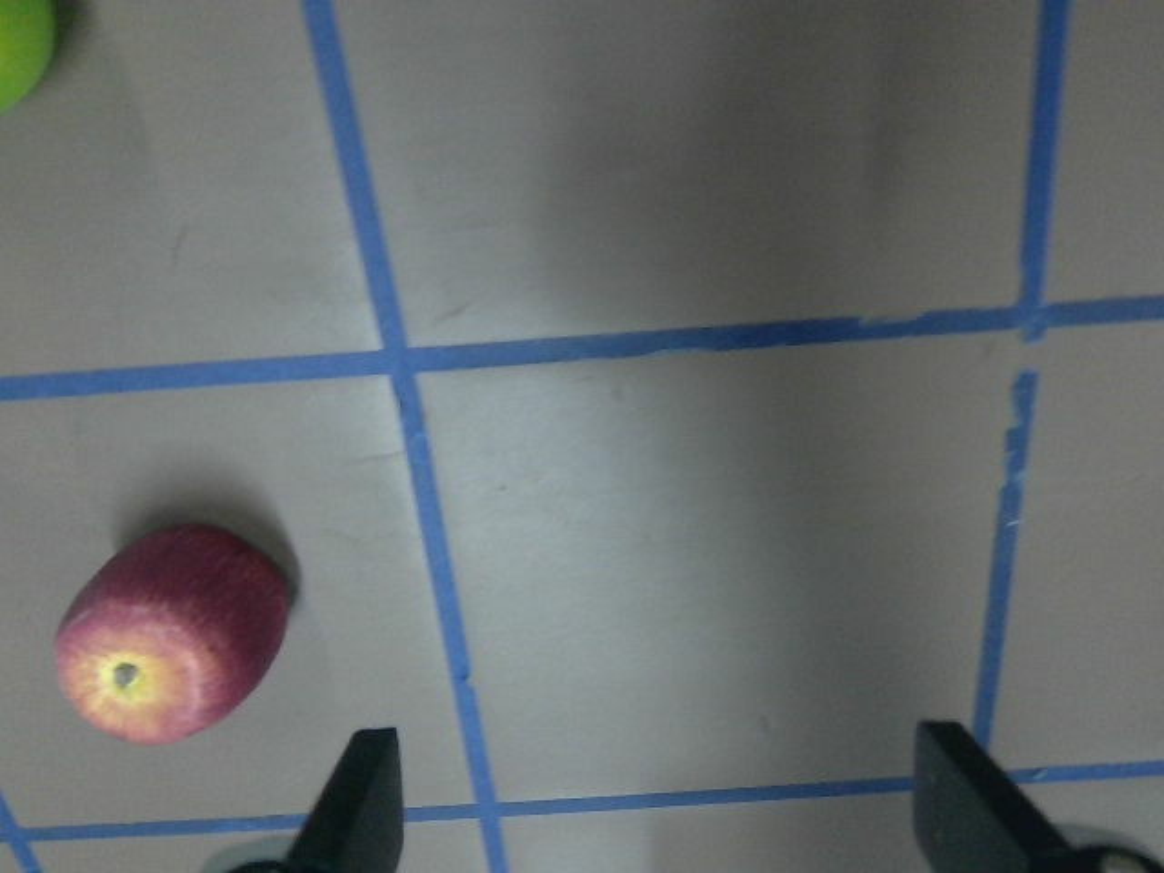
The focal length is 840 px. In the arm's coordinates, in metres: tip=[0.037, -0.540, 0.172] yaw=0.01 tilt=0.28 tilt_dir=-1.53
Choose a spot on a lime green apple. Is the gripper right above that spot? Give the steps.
Lime green apple: at (22, 37)
Spot straight below the gripper: (615, 408)
Error right in the picture ≈ -0.177 m
Error up in the picture ≈ 0.135 m
Picture right, in the arm's axes = (cos(yaw), sin(yaw)) = (cos(0.01), sin(0.01)) = (1.000, 0.010)
Picture up, in the arm's axes = (-sin(yaw), cos(yaw)) = (-0.010, 1.000)
Move = error right * picture right + error up * picture up = -0.177 * (1.000, 0.010) + 0.135 * (-0.010, 1.000) = (-0.178, 0.133) m
Target = tip + move = (0.037, -0.540) + (-0.178, 0.133) = (-0.141, -0.407) m
Distance to move = sqrt((-0.178)^2 + 0.133^2) = 0.222 m
Lined up (within 0.02 m)? 0.222 >= 0.02, so no
